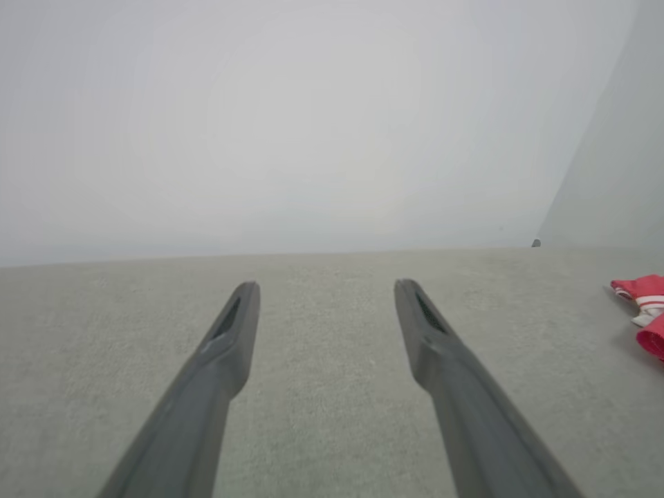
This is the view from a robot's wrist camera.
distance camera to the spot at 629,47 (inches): 22.9
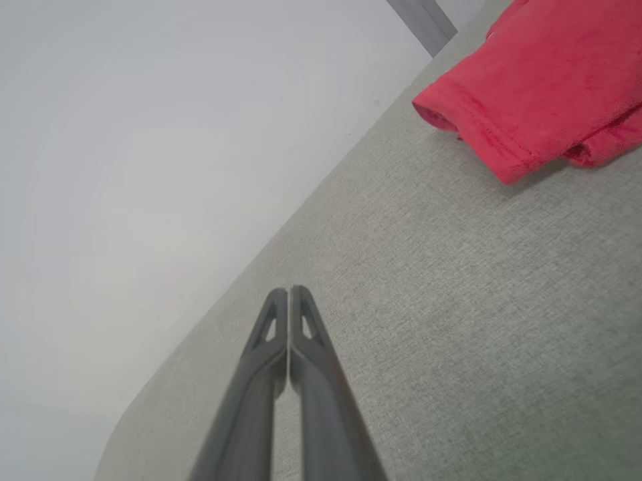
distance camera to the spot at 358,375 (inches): 8.3
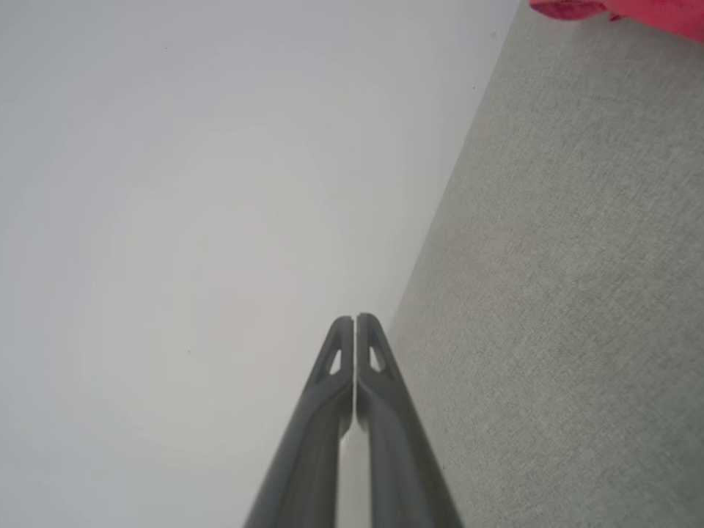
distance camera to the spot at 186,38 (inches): 16.7
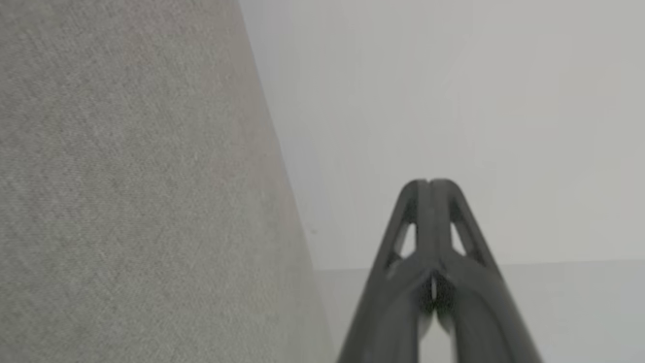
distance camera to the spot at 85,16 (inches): 8.6
